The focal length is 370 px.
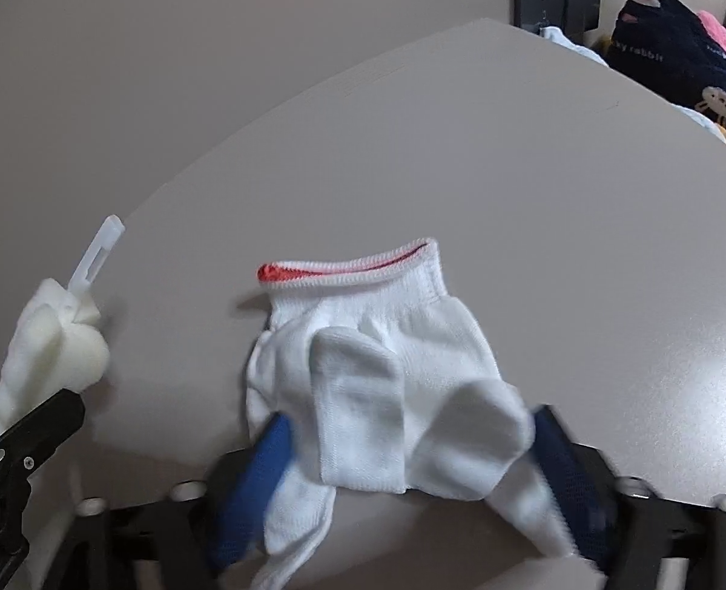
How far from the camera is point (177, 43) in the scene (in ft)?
0.547

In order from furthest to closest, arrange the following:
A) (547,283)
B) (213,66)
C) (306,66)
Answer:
(306,66)
(213,66)
(547,283)

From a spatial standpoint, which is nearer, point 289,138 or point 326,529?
point 326,529

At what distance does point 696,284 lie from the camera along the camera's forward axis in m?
0.117

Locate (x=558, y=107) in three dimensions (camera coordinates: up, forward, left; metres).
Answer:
(0.119, 0.185, -0.116)

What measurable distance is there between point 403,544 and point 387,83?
0.259 m

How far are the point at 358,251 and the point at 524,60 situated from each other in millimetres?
203

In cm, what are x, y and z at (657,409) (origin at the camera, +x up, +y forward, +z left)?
(-4.2, 10.1, -10.8)

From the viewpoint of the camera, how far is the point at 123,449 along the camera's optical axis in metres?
0.144

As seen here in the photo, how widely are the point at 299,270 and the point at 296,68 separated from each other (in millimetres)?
173

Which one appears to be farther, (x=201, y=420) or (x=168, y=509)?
(x=201, y=420)

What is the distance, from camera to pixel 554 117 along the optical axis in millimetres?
181

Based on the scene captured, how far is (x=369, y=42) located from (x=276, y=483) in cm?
28.9

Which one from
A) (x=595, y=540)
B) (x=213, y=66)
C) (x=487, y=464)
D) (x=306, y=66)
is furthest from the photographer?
(x=306, y=66)

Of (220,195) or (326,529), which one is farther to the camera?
(220,195)

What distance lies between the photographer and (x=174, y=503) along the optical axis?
6.8cm

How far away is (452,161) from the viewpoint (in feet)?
0.583

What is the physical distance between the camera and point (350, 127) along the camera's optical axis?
0.682 ft

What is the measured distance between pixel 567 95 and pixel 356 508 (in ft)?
0.842

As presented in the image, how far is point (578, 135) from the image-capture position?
17.1cm

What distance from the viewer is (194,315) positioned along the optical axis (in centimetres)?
16.8

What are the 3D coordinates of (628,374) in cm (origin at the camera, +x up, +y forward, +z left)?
(-2.9, 11.0, -9.8)

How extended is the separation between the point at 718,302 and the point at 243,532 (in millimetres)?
201
